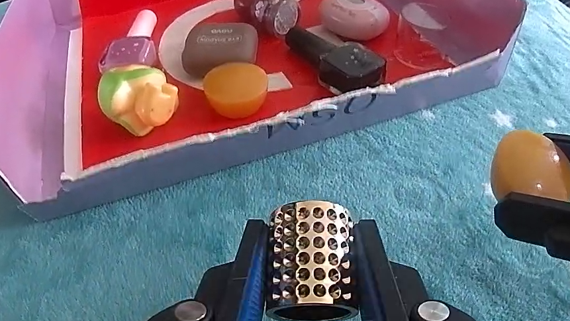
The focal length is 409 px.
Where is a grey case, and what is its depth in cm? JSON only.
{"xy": [218, 46], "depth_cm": 25.2}
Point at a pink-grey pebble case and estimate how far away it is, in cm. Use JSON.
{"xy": [353, 15], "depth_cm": 28.0}
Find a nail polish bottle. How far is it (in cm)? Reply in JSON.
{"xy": [132, 41], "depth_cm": 25.3}
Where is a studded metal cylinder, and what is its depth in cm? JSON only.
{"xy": [310, 259], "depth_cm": 10.2}
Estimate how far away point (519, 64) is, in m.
0.293
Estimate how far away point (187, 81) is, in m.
0.254
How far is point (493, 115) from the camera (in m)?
0.248
